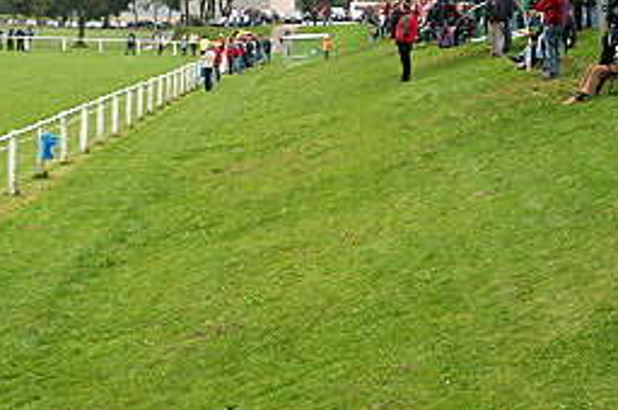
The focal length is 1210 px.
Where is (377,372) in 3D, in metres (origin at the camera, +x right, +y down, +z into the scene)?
(0.54, 1.31, 9.57)

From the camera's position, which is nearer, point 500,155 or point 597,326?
point 597,326

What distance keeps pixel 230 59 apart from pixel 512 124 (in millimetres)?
42559

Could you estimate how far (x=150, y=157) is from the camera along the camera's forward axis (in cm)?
2646

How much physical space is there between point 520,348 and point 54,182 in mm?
15757

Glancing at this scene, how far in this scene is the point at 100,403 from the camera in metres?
10.5

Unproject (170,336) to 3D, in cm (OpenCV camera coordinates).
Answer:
(-134, 129, 1229)

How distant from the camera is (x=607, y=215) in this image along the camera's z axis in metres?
11.8

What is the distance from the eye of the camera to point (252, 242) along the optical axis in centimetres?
1604

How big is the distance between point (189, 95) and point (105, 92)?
14.6 feet

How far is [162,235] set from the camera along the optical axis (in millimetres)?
17807

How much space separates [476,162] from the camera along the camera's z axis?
1686 centimetres

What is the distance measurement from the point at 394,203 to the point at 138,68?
4701 cm

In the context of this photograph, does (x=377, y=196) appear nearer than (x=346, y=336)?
No

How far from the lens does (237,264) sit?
588 inches

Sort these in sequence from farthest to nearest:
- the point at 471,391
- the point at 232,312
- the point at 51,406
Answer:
the point at 232,312
the point at 51,406
the point at 471,391

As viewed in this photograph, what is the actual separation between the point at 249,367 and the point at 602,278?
10.2 feet

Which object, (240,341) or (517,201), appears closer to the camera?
(240,341)

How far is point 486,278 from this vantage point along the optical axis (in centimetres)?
1123

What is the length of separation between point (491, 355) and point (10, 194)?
553 inches

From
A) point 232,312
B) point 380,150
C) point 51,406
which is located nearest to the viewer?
point 51,406

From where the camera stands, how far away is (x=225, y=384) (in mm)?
10349

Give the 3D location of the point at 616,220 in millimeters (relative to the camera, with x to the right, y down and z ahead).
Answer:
(2969, 159, 11513)
